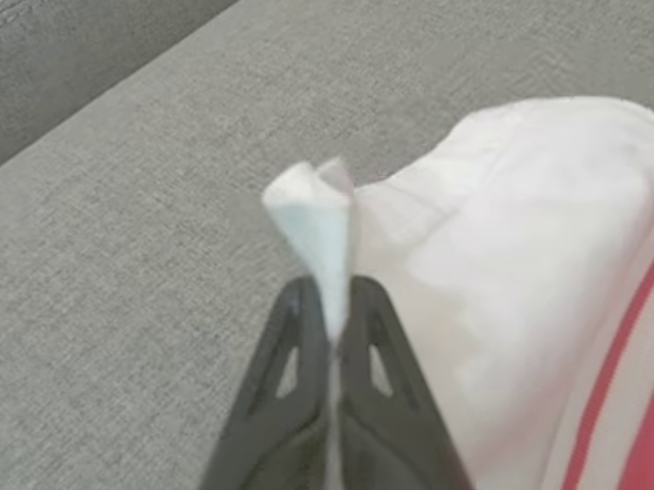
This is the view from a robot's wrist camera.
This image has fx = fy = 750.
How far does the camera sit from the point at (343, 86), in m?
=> 0.25 m
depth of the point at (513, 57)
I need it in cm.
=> 25 cm
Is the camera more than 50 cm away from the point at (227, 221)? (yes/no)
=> no
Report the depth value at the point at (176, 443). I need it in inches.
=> 7 in
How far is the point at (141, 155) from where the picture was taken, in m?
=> 0.24 m
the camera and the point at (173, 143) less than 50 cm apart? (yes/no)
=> yes
